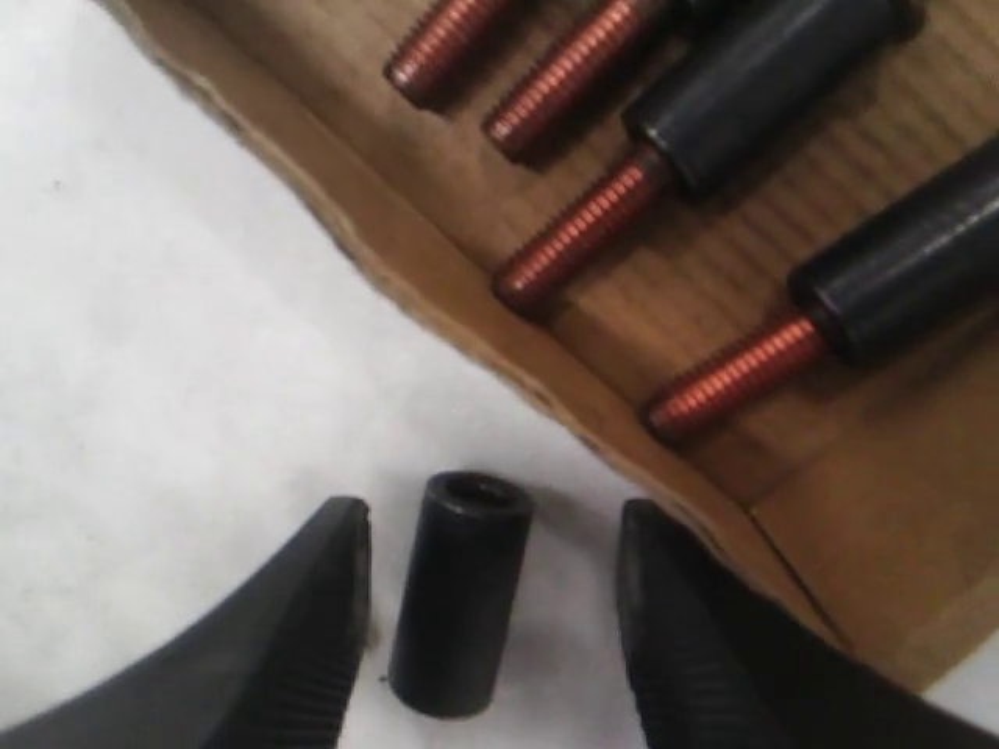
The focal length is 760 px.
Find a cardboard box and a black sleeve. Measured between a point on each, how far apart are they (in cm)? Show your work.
Cardboard box: at (876, 515), depth ≈ 10.6 cm
Black sleeve: at (461, 593), depth ≈ 12.1 cm
Offset across the image ≈ 6.0 cm
Depth offset = 12.1 - 10.6 = 1.5 cm
Total distance = √(offset across the image² + depth offset²) = √(6.0² + 1.5²) = 6.2 cm
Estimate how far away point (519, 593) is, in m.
0.136
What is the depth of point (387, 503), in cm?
13.5
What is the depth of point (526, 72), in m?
0.120
